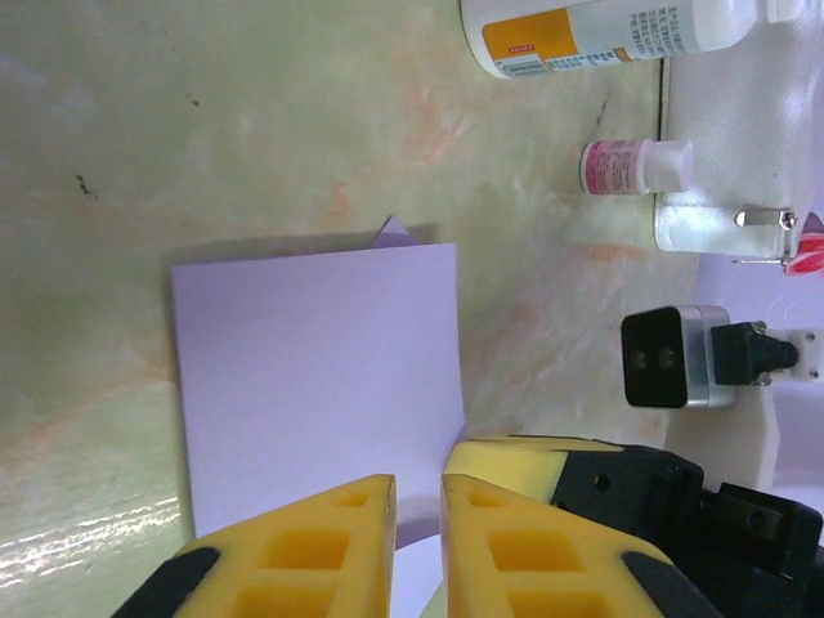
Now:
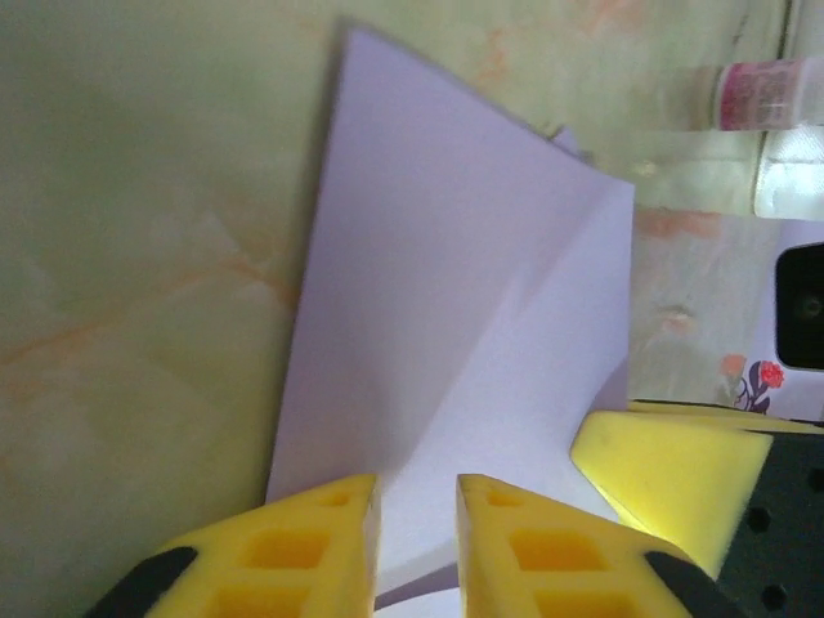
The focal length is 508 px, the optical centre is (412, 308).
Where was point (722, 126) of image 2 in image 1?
[591, 192]
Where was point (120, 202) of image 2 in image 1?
[69, 351]
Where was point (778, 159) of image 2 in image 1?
[668, 202]
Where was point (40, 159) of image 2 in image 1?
[22, 336]
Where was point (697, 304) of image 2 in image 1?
[598, 334]
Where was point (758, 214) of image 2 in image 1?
[662, 248]
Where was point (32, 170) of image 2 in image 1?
[18, 343]
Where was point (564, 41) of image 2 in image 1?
[404, 173]
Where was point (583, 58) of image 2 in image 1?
[426, 179]
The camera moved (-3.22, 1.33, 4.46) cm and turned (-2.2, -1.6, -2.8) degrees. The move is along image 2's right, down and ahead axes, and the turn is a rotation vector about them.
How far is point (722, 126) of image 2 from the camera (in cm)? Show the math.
Match in image 1: (591, 192)
Lens distortion: small
With the camera's turn undone = (591, 192) rotated by (2.2, 1.6, 2.8) degrees = (615, 179)
Disparity in x = 615 - 722 = -107 px
Pixels from centre = 615 - 412 = 203 px
Depth = (focal length * move right - pixels from centre * move ahead) / disparity = (508 * (-3.22) - 203 * 4.46) / (-107) = (-1635.76 - 905.38) / (-107) = -2541.14 / (-107) = 23.7 cm
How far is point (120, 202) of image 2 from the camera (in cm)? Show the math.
Match in image 1: (69, 351)
Lens distortion: small
With the camera's turn undone = (69, 351) rotated by (2.2, 1.6, 2.8) degrees = (89, 315)
Disparity in y = 315 - 202 = 113 px
Pixels from centre = 315 - 308 = 7 px
Depth = (focal length * move down - pixels from centre * move ahead) / disparity = (508 * 1.33 - 7 * 4.46) / 113 = (675.64 - 31.22) / 113 = 644.42 / 113 = 5.7 cm
